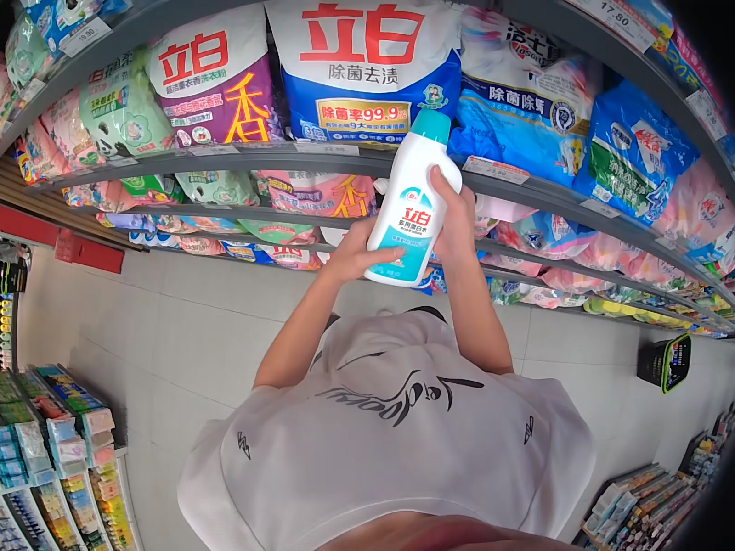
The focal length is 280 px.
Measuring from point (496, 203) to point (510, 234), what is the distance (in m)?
0.214

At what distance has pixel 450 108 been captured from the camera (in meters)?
0.323

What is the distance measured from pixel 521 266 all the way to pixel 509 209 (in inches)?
23.47

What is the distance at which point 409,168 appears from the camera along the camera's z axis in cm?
32.6

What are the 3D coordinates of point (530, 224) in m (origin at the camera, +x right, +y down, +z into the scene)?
(0.389, -0.120, 0.578)

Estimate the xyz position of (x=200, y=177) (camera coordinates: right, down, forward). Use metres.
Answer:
(-0.453, -0.278, 0.649)

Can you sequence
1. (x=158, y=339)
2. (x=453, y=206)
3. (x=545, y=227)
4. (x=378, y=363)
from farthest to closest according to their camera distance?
(x=158, y=339) > (x=545, y=227) > (x=378, y=363) > (x=453, y=206)

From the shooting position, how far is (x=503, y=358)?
0.406 meters

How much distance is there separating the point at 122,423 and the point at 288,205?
102.21 inches

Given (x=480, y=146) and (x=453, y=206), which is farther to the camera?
(x=480, y=146)

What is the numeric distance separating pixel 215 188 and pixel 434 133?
608mm

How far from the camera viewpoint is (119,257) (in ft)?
5.274

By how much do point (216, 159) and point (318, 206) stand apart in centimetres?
25.2

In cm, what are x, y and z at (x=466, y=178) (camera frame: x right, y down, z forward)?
(16.8, -15.9, 42.8)

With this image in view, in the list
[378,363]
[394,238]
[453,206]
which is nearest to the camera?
[453,206]

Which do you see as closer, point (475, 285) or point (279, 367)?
point (475, 285)

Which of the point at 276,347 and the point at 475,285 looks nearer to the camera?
the point at 475,285

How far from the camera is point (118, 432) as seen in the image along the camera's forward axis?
4.850 ft

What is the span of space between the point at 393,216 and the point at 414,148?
92 millimetres

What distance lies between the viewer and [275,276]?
1772mm

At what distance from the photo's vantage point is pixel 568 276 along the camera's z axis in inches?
34.92

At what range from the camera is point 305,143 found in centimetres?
39.6

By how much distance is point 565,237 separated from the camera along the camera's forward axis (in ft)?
1.932
